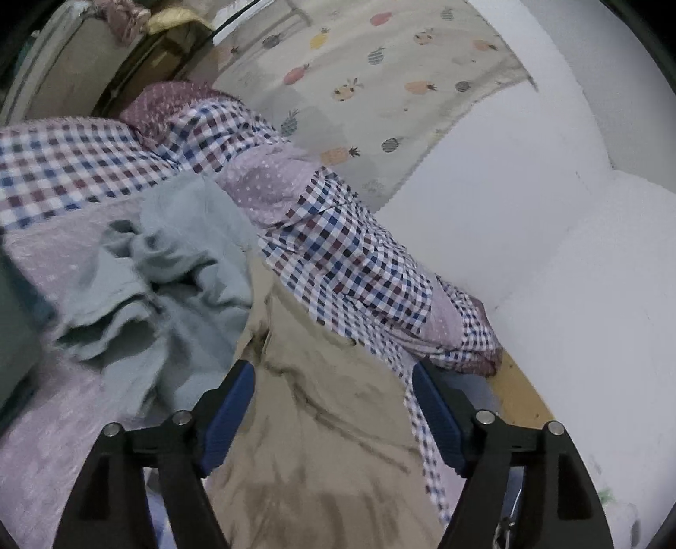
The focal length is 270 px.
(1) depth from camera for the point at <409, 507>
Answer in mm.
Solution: around 330 millimetres
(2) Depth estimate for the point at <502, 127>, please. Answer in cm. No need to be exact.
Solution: around 112 centimetres
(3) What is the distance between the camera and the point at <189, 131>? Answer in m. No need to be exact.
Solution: around 0.56 metres
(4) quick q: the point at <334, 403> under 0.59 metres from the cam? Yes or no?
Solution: yes
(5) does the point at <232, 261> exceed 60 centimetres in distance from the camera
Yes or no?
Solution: no
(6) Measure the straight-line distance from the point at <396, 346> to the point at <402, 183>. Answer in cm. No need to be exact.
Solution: around 78 centimetres
